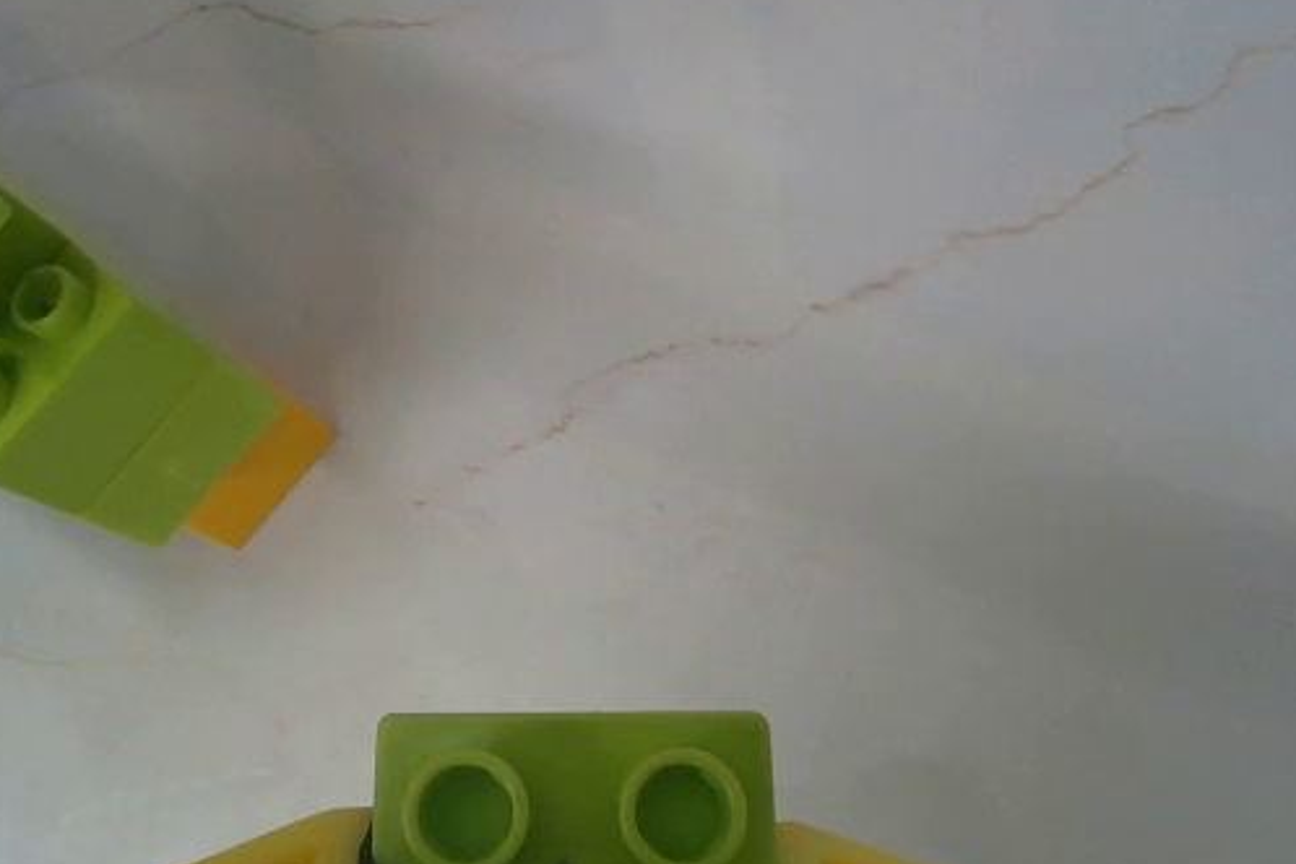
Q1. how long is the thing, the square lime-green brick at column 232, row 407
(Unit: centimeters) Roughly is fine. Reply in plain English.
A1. close to 3 centimeters

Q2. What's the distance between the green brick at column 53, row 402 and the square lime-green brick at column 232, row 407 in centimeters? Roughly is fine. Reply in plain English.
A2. Approximately 3 centimeters.

